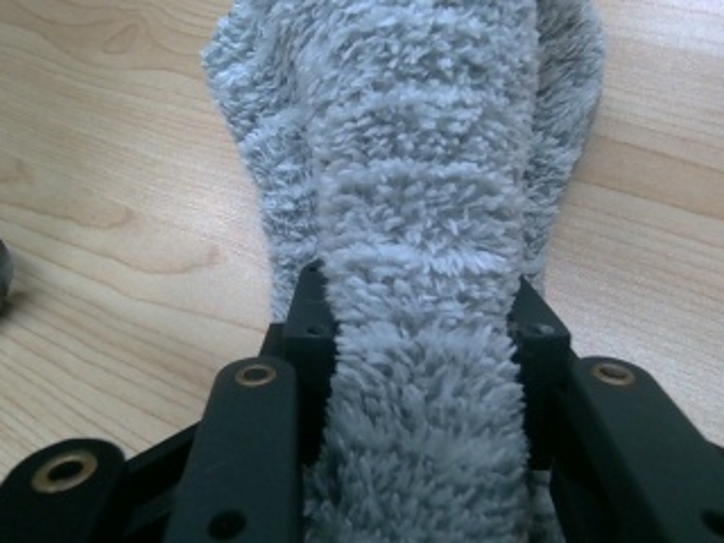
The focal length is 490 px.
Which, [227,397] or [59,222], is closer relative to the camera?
[227,397]

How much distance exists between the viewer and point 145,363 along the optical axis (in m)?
0.133

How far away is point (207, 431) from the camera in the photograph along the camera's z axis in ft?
0.199

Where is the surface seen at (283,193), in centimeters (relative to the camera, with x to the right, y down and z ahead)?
(-1.6, -1.6, 9.9)

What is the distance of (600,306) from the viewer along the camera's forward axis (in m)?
0.114

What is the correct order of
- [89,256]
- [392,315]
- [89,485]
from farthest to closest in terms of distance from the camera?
[89,256] → [392,315] → [89,485]

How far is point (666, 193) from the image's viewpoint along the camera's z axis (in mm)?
119

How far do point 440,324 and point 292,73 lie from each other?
0.170 ft

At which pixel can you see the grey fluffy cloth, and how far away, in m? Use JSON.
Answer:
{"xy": [408, 170], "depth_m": 0.073}

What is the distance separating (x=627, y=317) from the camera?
0.111 meters

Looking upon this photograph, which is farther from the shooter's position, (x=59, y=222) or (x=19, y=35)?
(x=19, y=35)

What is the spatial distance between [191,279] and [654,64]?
139 millimetres

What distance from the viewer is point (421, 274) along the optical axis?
0.242 ft

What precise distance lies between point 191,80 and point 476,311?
13.5 centimetres

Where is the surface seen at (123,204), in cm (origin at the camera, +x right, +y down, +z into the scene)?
(-7.4, -2.1, 15.1)

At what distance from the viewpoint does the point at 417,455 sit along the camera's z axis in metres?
0.071

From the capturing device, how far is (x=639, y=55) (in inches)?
5.19

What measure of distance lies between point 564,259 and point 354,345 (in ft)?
0.225
